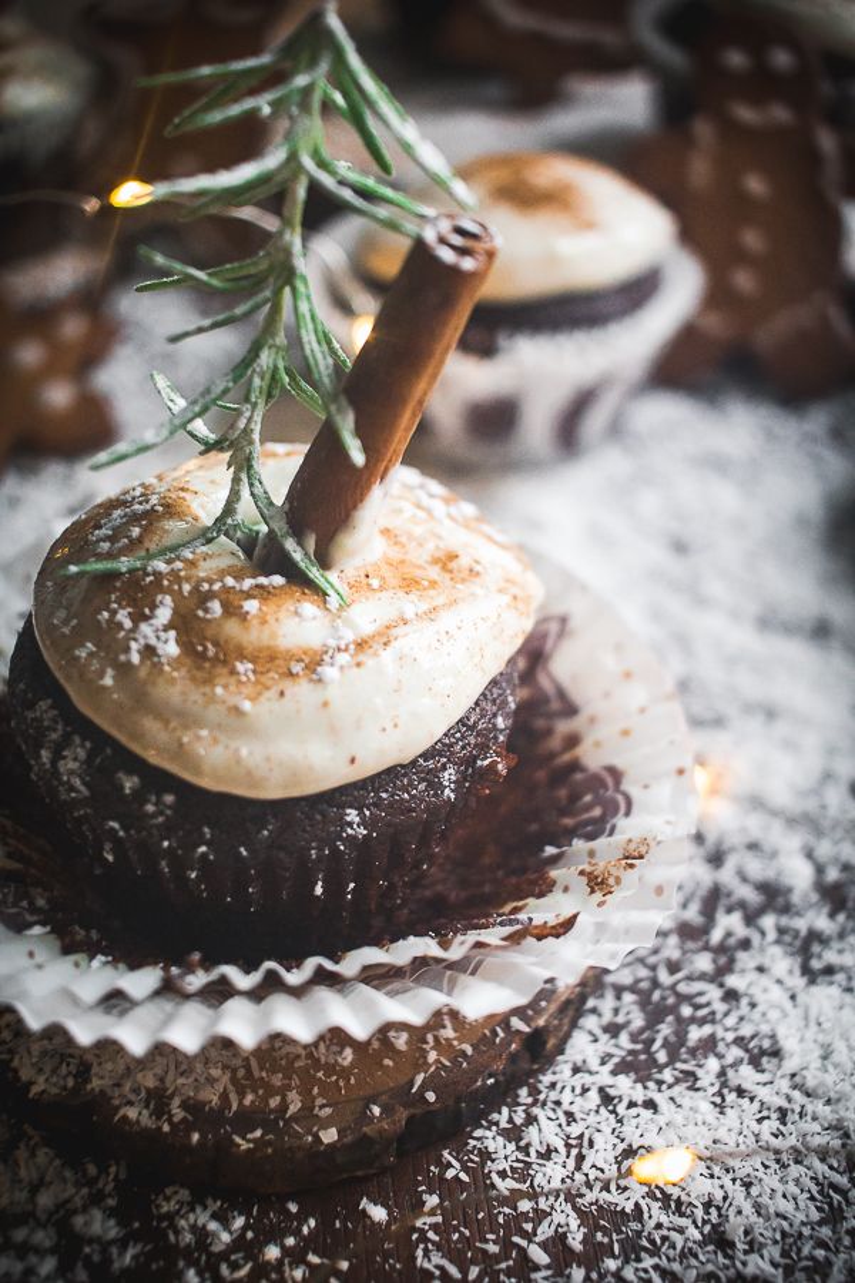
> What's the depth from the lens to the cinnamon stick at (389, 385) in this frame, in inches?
4.8 inches
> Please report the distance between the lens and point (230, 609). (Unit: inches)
5.0 inches
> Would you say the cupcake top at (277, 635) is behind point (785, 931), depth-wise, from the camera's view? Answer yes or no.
no
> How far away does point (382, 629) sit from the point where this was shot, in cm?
13.1 centimetres
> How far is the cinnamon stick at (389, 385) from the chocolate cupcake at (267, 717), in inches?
1.5 inches
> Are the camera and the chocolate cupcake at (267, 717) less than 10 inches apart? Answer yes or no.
yes
